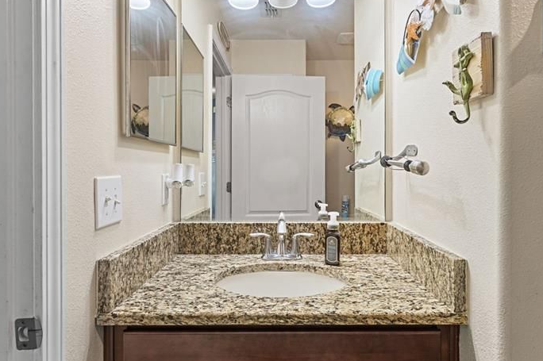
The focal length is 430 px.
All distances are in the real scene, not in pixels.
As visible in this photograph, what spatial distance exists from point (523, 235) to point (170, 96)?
46.6 inches

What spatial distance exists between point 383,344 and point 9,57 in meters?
0.99

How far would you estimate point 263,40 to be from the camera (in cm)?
167

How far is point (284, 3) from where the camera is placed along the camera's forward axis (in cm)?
166

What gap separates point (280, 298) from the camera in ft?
3.69

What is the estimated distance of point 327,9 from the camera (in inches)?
65.5

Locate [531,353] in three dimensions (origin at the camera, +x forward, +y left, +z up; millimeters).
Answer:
(811, -494, -328)

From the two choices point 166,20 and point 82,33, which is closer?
point 82,33

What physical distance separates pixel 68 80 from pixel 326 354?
32.8 inches

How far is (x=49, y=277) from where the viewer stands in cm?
81

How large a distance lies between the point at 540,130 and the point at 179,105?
1.23 metres

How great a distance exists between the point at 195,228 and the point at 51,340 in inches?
33.7

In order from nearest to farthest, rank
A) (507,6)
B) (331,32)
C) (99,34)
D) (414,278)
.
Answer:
(507,6) < (99,34) < (414,278) < (331,32)

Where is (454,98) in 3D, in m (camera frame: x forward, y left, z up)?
(1.00, -0.43, 0.19)

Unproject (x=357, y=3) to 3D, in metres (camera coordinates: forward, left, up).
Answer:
(1.66, -0.34, 0.69)

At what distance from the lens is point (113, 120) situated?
3.62 feet

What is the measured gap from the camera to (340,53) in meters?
1.66

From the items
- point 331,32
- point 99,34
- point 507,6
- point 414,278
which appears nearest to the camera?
point 507,6

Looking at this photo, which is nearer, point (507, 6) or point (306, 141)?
point (507, 6)

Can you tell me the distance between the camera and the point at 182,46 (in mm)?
1674

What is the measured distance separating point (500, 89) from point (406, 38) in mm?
493

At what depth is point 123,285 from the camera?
1105 mm
